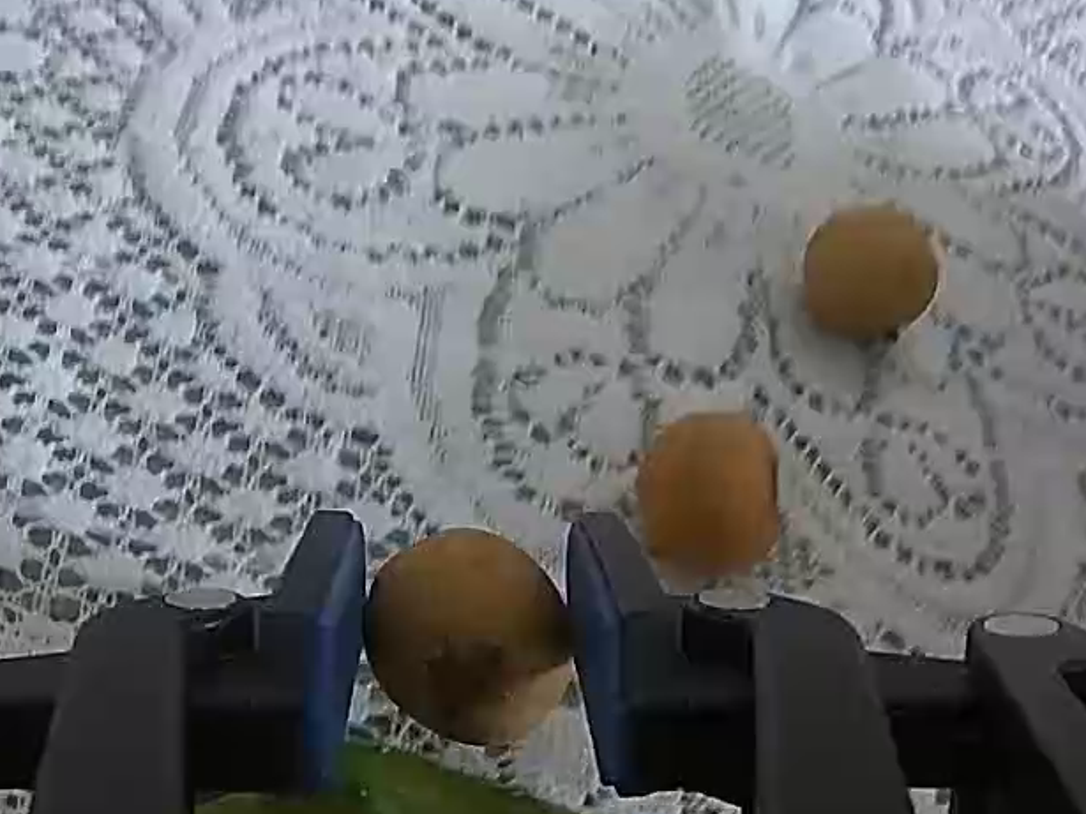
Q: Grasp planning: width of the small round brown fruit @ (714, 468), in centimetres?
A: 2.2
